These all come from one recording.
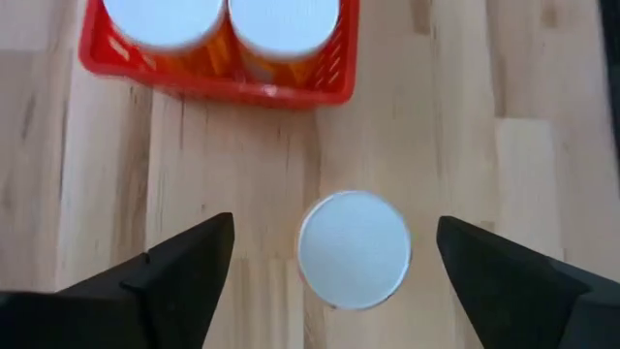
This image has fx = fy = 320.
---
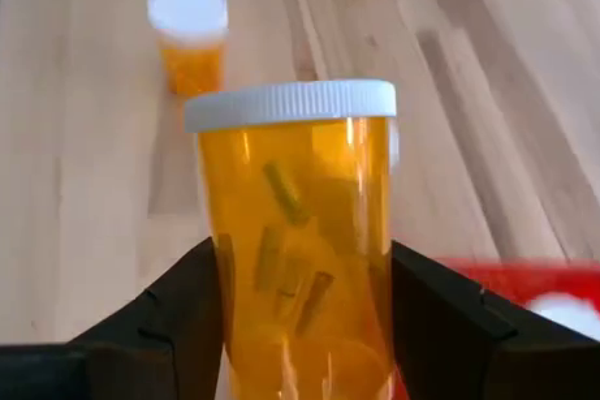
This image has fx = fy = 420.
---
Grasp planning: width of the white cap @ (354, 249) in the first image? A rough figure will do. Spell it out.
Forty-four millimetres

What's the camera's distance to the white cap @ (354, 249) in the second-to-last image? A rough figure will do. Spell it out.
One hundred twenty-one millimetres

